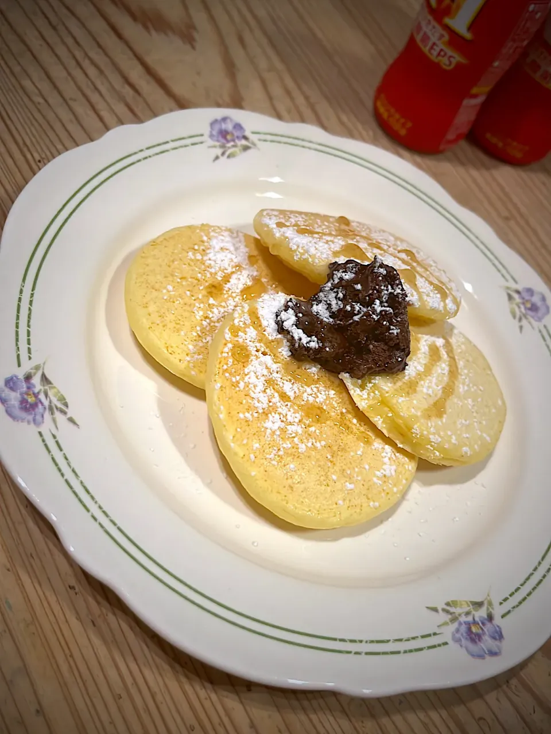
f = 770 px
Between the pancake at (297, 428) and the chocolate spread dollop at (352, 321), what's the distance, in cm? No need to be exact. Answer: 5
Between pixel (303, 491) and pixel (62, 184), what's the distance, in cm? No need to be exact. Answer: 16
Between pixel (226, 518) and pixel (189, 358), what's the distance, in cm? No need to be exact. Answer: 6
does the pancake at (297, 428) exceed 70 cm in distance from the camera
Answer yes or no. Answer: no
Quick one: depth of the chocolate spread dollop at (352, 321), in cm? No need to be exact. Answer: 30
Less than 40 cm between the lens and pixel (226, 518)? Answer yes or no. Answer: yes
